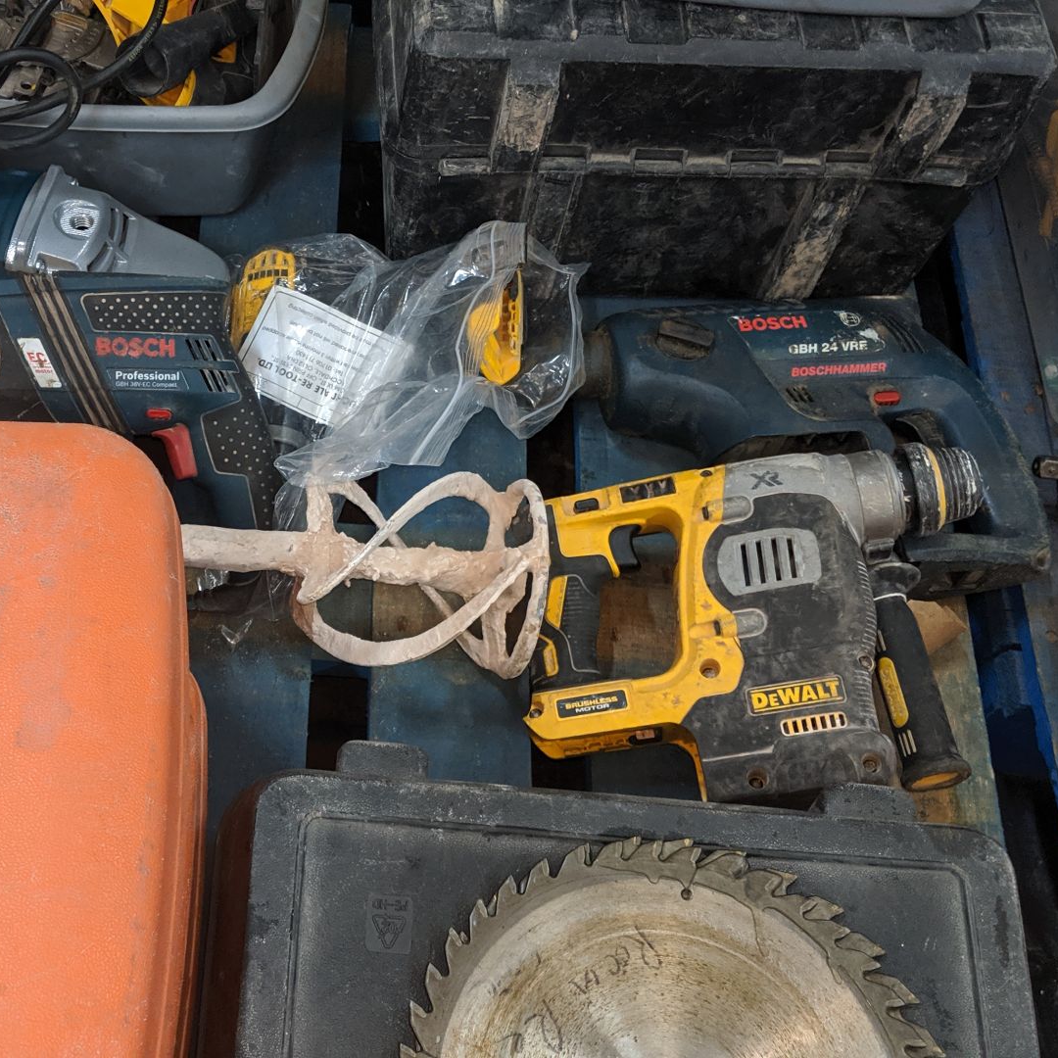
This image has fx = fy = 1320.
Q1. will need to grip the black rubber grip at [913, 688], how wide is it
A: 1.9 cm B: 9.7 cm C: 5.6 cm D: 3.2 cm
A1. D

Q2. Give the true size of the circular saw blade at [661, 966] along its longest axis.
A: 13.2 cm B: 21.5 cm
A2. B

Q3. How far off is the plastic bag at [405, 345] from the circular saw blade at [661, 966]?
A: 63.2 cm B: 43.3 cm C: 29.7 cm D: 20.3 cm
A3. B

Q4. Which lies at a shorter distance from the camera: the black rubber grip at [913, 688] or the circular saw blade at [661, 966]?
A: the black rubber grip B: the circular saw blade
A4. B

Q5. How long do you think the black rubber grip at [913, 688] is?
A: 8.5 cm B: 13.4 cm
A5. B

